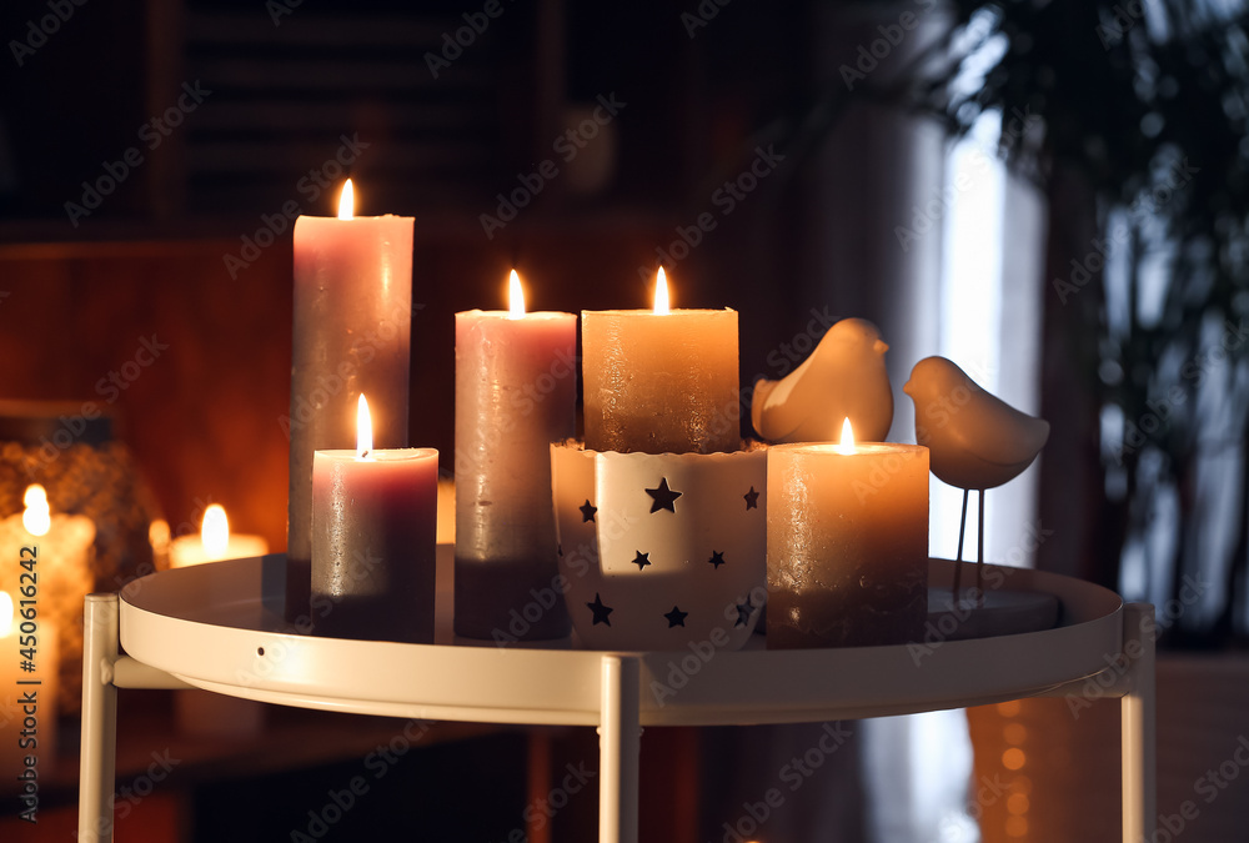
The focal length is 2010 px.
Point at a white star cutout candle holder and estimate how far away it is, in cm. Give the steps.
Pixel: (661, 546)
Edges: (556, 516), (766, 576)
Span in the image = sqrt((766 - 556)**2 + (576 - 516)**2) = 218 px
Physical span ~ 10.0 cm
Depth = focal length * physical span / span in the image = 2010 * 10.0 / 218 = 92.2 cm
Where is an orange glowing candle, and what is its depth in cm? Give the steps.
Pixel: (846, 542)
Edges: (841, 645), (848, 420)
Span in the image = sqrt((848 - 841)**2 + (645 - 420)**2) = 225 px
Physical span ~ 10.1 cm
Depth = focal length * physical span / span in the image = 2010 * 10.1 / 225 = 90.2 cm
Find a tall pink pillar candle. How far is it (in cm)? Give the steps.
Pixel: (346, 354)
Edges: (297, 612), (369, 219)
Span in the image = sqrt((369 - 297)**2 + (612 - 219)**2) = 400 px
Physical span ~ 19.7 cm
Depth = focal length * physical span / span in the image = 2010 * 19.7 / 400 = 99.0 cm
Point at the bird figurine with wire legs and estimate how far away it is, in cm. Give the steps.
Pixel: (971, 440)
Edges: (943, 357), (981, 600)
Span in the image = sqrt((981 - 943)**2 + (600 - 357)**2) = 246 px
Physical span ~ 12.2 cm
Depth = focal length * physical span / span in the image = 2010 * 12.2 / 246 = 99.7 cm
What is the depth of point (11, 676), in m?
1.361
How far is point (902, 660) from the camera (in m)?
0.850
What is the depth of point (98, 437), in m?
1.449
